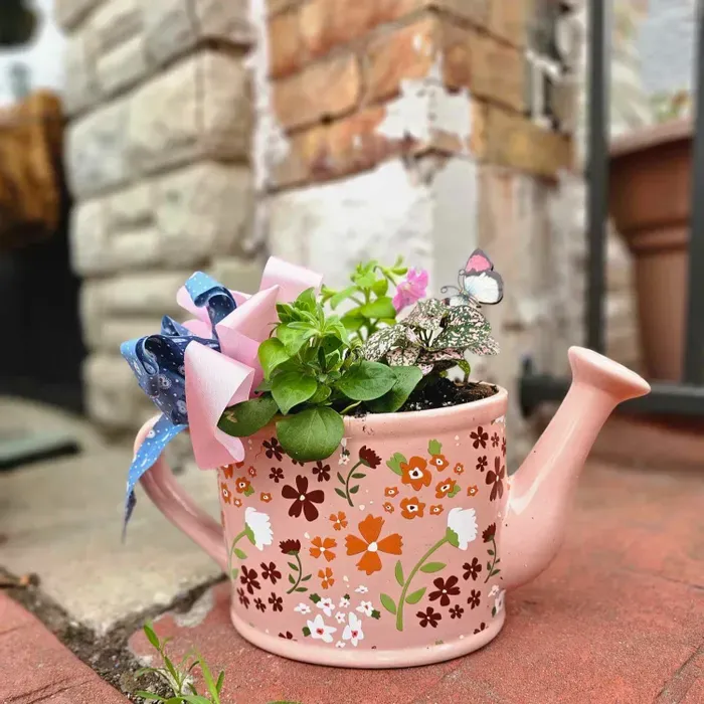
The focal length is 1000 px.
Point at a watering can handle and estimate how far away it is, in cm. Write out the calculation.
Location: (181, 504)
Edges: (135, 440), (225, 570)
Size in pixels = √((225 − 135)² + (570 − 440)²) = 158 px
Real size ≈ 8.5 cm
Depth = focal length × real size / size in pixels = 1000 × 8.5 / 158 = 53.8 cm
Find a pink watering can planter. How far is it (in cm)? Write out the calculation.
Location: (397, 524)
Edges: (232, 580), (647, 391)
Size in pixels = √((647 − 232)² + (580 − 391)²) = 456 px
Real size ≈ 22.0 cm
Depth = focal length × real size / size in pixels = 1000 × 22.0 / 456 = 48.2 cm
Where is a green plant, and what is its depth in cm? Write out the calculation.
Location: (317, 381)
Edges: (222, 429), (389, 319)
Size in pixels = √((389 − 222)² + (429 − 319)²) = 200 px
Real size ≈ 9.5 cm
Depth = focal length × real size / size in pixels = 1000 × 9.5 / 200 = 47.5 cm
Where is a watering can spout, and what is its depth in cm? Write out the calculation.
Location: (560, 464)
Edges: (504, 584), (608, 359)
Size in pixels = √((608 − 504)² + (584 − 359)²) = 248 px
Real size ≈ 12.6 cm
Depth = focal length × real size / size in pixels = 1000 × 12.6 / 248 = 50.8 cm
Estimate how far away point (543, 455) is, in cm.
51.8
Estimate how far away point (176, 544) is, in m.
0.639
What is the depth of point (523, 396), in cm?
80.3
